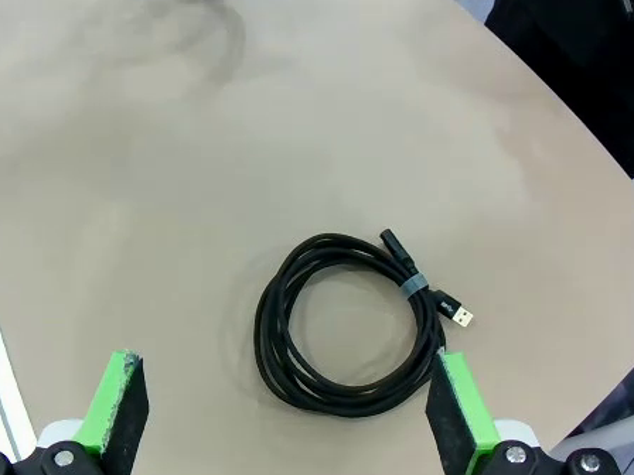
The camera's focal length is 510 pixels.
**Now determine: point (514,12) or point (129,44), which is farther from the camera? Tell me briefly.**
Out of point (514,12) and point (129,44), the one further from the camera is point (514,12).

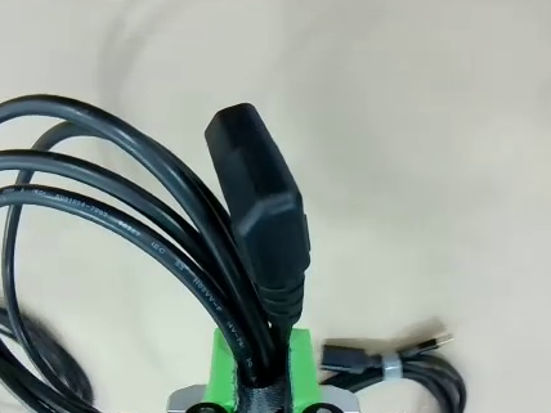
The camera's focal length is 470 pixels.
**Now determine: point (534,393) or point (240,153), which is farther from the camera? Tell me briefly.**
Out of point (534,393) and point (240,153), the one further from the camera is point (534,393).

